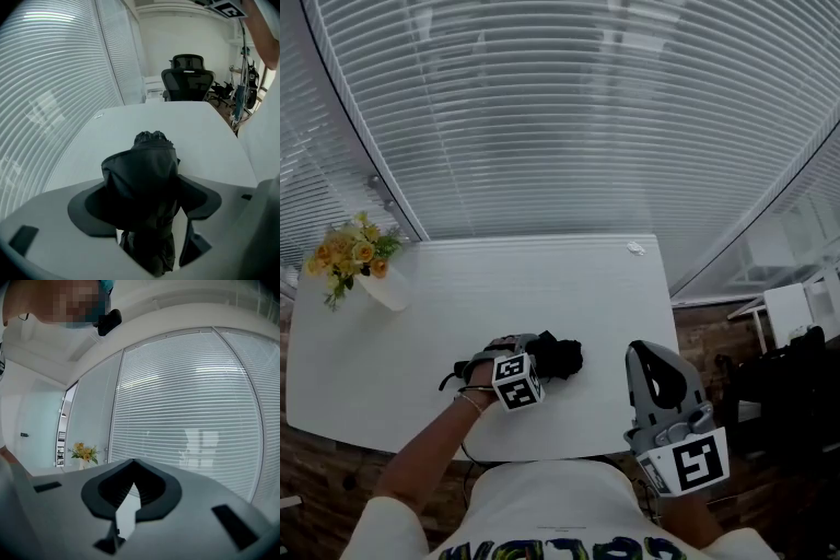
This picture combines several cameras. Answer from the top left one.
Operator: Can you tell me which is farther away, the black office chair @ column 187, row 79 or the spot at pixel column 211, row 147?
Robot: The black office chair @ column 187, row 79 is deeper.
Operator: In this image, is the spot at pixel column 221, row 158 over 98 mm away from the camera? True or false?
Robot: True.
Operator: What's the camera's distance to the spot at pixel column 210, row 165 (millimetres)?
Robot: I'd estimate 125 mm.
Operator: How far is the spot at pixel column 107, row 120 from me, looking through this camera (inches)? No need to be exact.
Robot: Estimated at 13 in.
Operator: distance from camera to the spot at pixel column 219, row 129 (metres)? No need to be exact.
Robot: 0.17 m, roughly.
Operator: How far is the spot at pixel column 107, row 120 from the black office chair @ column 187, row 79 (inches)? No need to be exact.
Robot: I get 30 in.
